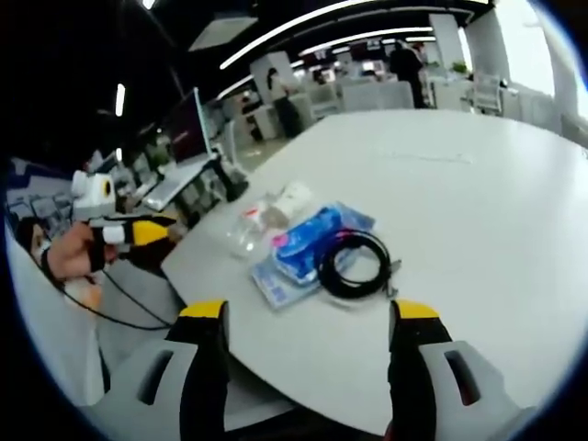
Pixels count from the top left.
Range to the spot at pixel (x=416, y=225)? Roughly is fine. 29 centimeters
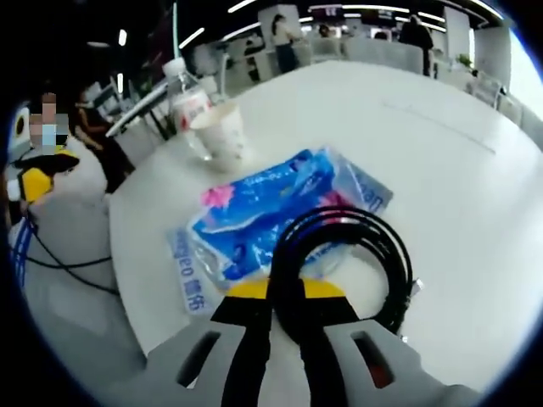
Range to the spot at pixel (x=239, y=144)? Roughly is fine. 22 centimeters
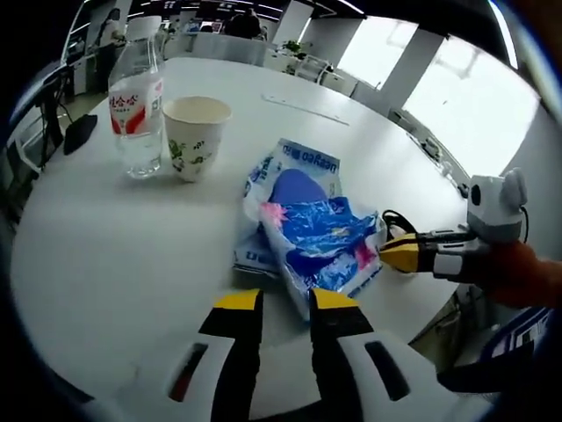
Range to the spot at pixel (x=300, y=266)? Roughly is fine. 14 centimeters
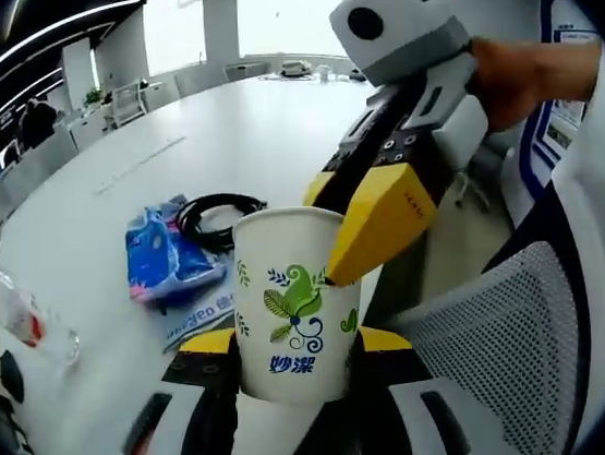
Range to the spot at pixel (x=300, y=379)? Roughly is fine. 8 centimeters
